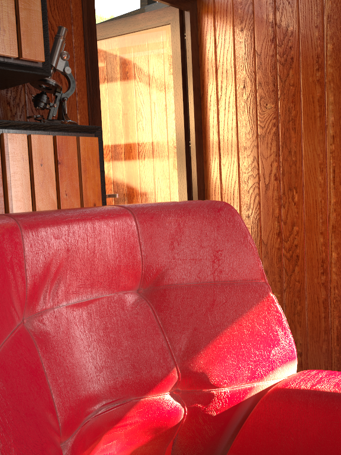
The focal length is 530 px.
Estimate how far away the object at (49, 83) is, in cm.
182.6
